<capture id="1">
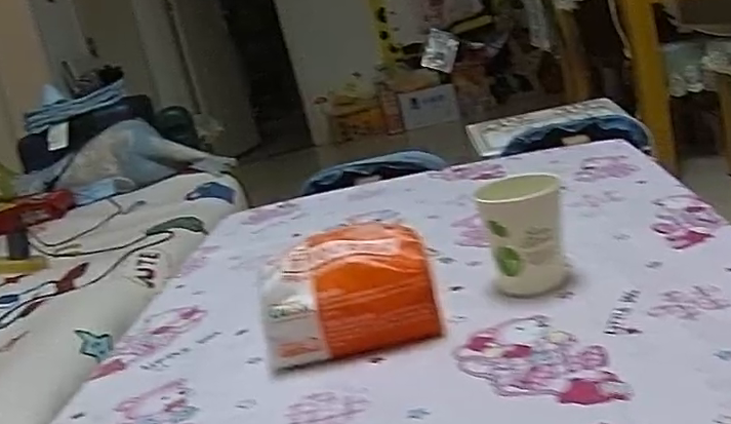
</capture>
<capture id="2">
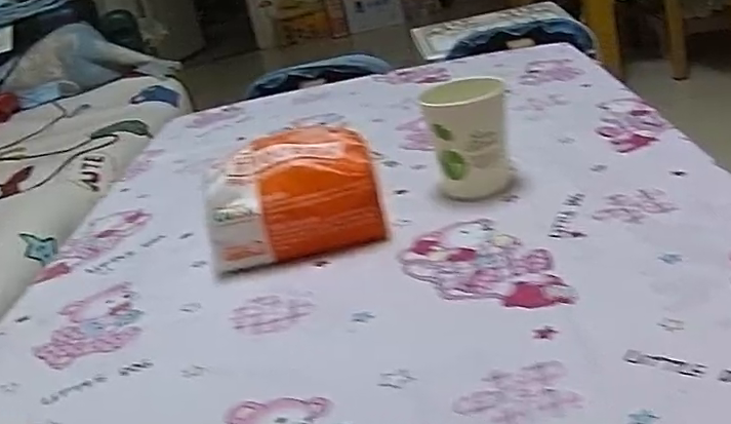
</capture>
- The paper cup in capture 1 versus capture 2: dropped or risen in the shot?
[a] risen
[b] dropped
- [b] dropped
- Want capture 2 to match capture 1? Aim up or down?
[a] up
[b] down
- [a] up
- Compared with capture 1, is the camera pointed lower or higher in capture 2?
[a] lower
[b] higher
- [a] lower
